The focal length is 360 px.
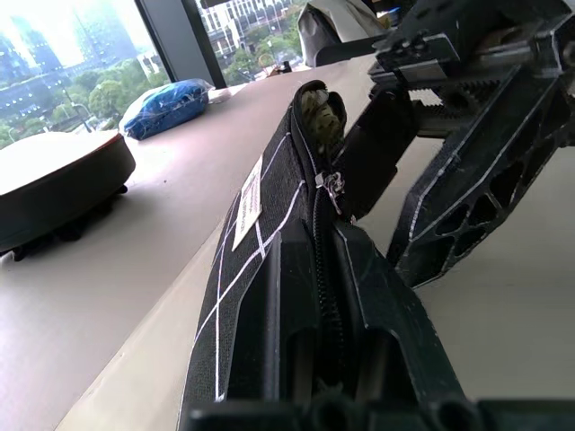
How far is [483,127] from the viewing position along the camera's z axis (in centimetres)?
9.7

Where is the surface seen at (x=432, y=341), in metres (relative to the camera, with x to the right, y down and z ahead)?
(0.025, 0.022, 0.061)

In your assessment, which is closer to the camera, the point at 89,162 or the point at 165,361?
the point at 165,361

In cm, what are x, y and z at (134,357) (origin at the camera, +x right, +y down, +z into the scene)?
(-8.7, 8.1, 19.9)

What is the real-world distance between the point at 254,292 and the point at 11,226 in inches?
13.07

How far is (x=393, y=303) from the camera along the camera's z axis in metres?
0.066

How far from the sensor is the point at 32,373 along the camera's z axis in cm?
21.2

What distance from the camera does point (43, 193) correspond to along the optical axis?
1.010ft

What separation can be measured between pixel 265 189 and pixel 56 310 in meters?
0.216

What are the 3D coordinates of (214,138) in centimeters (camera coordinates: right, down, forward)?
(-10.3, -10.6, 49.3)

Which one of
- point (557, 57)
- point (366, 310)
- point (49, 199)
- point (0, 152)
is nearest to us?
point (366, 310)

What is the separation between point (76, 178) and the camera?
12.82 inches

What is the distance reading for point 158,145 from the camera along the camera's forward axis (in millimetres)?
551

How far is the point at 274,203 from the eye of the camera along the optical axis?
5.01 inches

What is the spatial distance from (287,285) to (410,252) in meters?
0.045

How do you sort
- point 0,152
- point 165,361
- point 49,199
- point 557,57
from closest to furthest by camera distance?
point 557,57 → point 165,361 → point 49,199 → point 0,152

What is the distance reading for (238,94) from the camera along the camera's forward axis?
0.681m

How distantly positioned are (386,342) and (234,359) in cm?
2.6

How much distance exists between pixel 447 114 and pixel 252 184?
0.277 ft

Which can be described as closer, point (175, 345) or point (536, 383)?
point (536, 383)

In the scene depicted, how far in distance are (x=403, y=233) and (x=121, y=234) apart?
0.990 ft

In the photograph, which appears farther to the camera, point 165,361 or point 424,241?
point 165,361

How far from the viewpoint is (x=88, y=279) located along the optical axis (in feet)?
0.924
